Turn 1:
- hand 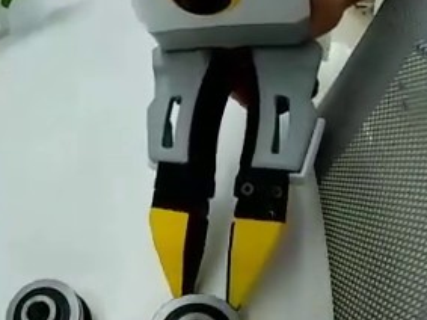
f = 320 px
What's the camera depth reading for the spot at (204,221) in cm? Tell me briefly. Maybe 16.0 cm.
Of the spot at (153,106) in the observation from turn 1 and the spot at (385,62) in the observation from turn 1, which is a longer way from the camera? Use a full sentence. The spot at (385,62) in the observation from turn 1, it's more distant.
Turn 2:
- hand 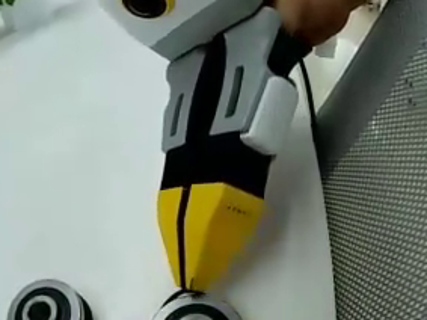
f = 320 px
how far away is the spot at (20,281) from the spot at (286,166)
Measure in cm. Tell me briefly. About 19.4 cm.
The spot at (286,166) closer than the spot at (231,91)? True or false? false
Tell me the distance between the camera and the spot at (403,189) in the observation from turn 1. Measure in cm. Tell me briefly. Its depth is about 17.3 cm.
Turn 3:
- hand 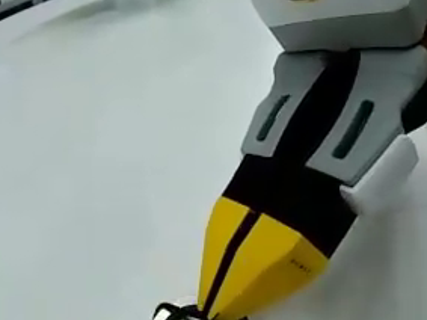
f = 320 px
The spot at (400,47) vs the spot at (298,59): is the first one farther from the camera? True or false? false
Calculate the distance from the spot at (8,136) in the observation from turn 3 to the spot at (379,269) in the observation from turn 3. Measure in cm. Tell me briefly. They're about 33.7 cm apart.
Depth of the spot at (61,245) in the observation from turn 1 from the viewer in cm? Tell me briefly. Close to 17.7 cm.
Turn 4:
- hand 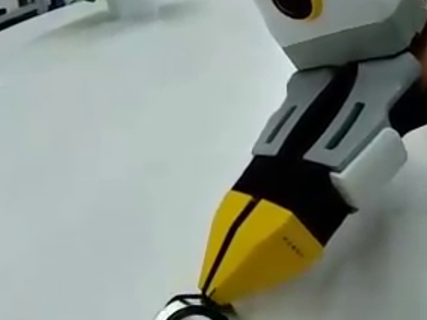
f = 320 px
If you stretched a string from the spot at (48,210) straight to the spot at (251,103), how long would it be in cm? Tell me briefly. 21.9 cm
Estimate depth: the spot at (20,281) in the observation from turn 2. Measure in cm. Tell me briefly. Roughly 15.6 cm from the viewpoint.
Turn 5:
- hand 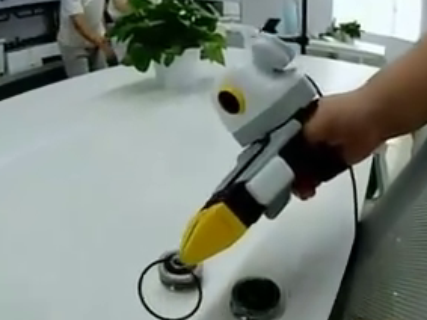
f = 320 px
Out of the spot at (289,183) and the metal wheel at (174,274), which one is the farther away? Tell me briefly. The metal wheel at (174,274) is further.
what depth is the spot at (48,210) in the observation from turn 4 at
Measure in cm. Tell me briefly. 20.5 cm from the camera.
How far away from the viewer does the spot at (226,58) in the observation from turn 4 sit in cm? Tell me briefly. 44.4 cm, roughly.
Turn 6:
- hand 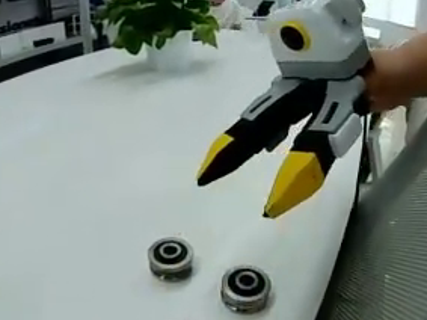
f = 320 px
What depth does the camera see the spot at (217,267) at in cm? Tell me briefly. The camera is 29.3 cm from the spot at (217,267).
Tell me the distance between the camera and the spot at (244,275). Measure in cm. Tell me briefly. 26.3 cm from the camera.
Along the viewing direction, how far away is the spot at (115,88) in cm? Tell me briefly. The depth is 81.2 cm.
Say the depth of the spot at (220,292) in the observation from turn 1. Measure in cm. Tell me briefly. Depth: 15.6 cm.
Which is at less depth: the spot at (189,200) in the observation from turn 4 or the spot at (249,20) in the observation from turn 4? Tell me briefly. the spot at (189,200) in the observation from turn 4
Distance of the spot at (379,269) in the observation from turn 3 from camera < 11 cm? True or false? false
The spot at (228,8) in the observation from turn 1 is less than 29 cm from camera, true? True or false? true
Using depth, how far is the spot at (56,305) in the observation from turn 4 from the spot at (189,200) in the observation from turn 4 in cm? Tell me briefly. roughly 11.0 cm
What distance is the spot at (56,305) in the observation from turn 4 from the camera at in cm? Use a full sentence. The camera is 14.6 cm from the spot at (56,305) in the observation from turn 4.
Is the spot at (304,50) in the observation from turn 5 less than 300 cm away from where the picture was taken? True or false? true
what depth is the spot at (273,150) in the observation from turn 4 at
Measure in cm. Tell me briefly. Depth: 15.1 cm.
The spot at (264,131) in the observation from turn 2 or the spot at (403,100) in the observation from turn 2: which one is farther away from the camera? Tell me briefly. The spot at (403,100) in the observation from turn 2.
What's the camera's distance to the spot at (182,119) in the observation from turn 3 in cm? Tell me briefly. Looks like 28.3 cm.
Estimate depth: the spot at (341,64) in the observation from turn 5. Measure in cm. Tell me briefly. That's 161.8 cm.
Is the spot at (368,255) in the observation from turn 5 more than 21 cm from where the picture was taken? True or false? true
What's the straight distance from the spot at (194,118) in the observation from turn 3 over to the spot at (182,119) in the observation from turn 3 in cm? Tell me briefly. Close to 1.1 cm.
